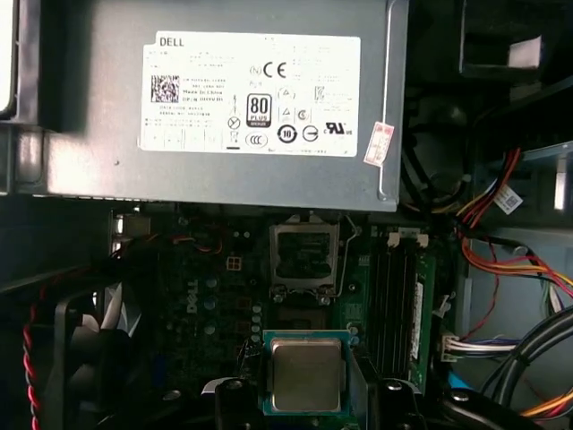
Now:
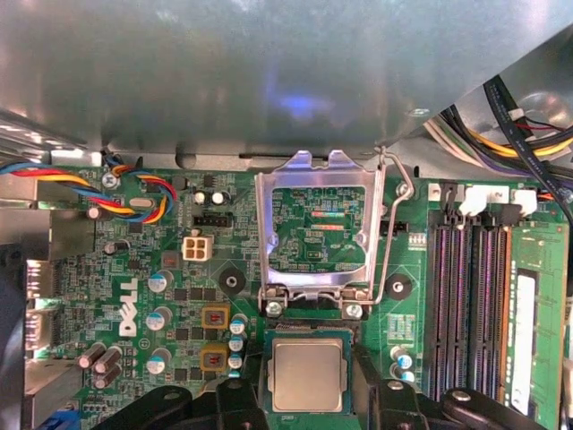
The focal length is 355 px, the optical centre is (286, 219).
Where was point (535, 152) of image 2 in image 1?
[432, 211]
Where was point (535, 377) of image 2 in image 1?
[421, 338]
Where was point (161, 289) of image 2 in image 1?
[213, 286]
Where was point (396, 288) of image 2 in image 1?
[350, 288]
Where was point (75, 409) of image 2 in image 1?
[161, 355]
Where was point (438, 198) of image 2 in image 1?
[376, 235]
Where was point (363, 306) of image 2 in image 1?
[331, 298]
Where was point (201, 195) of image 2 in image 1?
[237, 233]
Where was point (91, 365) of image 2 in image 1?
[174, 328]
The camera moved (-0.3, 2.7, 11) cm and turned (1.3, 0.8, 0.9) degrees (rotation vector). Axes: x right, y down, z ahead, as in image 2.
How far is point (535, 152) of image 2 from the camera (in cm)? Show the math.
Same point in image 1: (432, 211)
Lens distortion: small
Without the rotation = (432, 211) rotated by (-1.3, -0.8, -0.9) degrees = (426, 217)
Disparity in x = 426 - 535 = -109 px
Pixels from centre = 426 - 286 = 140 px
Depth = (focal length · move right - pixels from centre · move ahead) / disparity = (355 · (-0.3) - 140 · 11) / (-109) = (-106.5 - 1540) / (-109) = -1646.5 / (-109) = 15.1 cm
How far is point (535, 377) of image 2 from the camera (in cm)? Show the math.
Same point in image 1: (421, 338)
Lens distortion: small
Without the rotation = (421, 338) rotated by (-1.3, -0.8, -0.9) degrees = (418, 344)
Disparity in x = 418 - 535 = -117 px
Pixels from centre = 418 - 286 = 132 px
Depth = (focal length · move right - pixels from centre · move ahead) / disparity = (355 · (-0.3) - 132 · 11) / (-117) = (-106.5 - 1452) / (-117) = -1558.5 / (-117) = 13.3 cm
